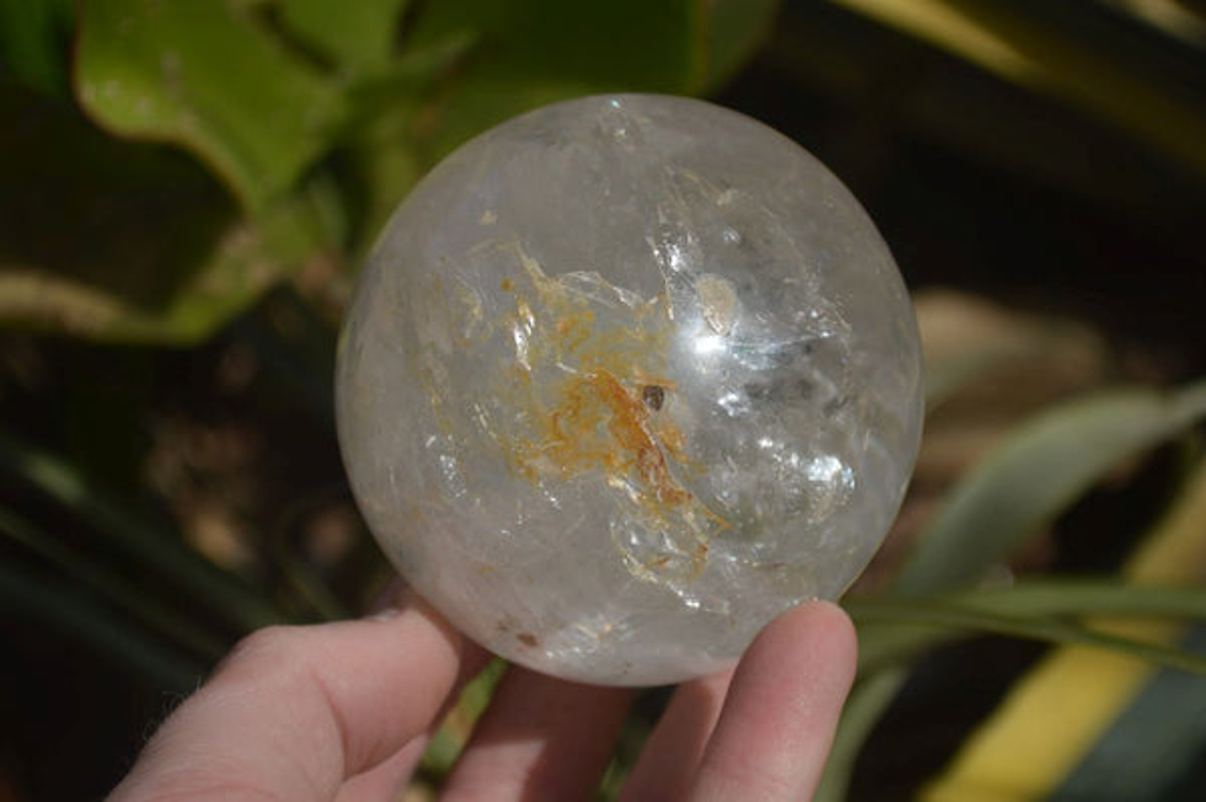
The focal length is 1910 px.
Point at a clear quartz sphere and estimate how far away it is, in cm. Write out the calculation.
Location: (630, 388)
Endpoints: (449, 618), (811, 155)
Size in pixels = √((811 - 449)² + (618 - 155)²) = 588 px
Real size ≈ 7.6 cm
Depth = focal length × real size / size in pixels = 1910 × 7.6 / 588 = 24.7 cm
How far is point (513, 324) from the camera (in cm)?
24.3
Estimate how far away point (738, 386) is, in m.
0.24
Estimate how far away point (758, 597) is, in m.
0.25
